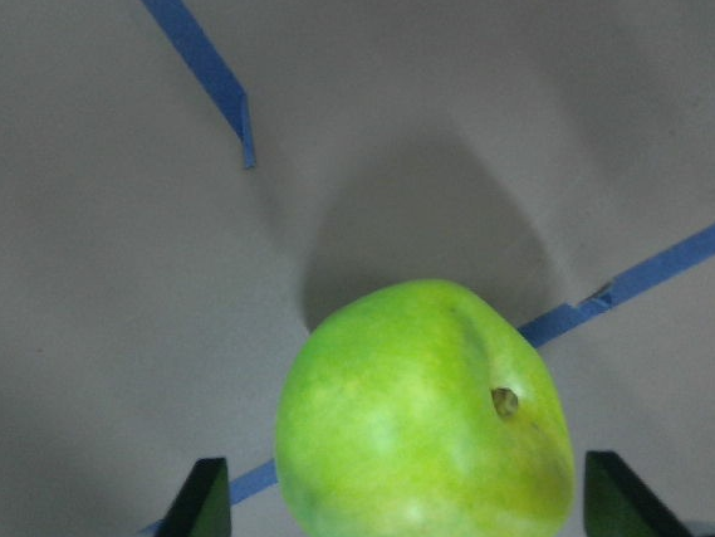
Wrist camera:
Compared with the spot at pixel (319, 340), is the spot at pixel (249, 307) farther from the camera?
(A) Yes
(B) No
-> A
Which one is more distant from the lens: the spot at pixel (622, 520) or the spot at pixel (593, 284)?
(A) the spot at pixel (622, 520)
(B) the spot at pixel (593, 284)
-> B
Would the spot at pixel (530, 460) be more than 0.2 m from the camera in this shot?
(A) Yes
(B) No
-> B
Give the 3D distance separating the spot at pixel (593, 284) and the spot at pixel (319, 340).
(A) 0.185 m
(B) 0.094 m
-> B
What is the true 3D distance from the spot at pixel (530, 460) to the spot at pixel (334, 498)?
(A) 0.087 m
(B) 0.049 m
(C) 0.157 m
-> B
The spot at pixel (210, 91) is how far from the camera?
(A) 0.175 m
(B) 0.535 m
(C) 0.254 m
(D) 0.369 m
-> A
